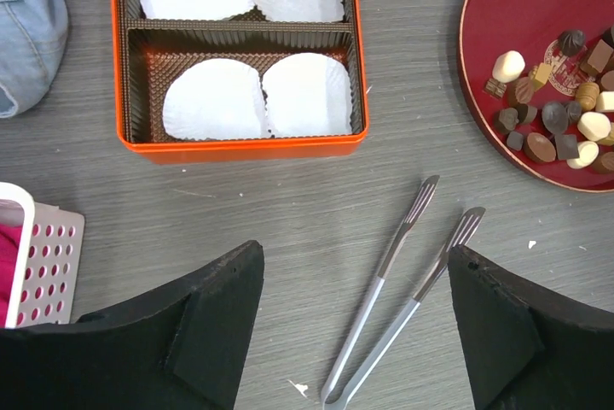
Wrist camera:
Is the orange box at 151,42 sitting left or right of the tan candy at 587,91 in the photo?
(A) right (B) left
B
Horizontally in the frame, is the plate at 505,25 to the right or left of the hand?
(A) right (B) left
A
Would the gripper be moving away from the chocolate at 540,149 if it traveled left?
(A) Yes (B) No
A
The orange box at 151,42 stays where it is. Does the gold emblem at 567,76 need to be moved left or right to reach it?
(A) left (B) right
A
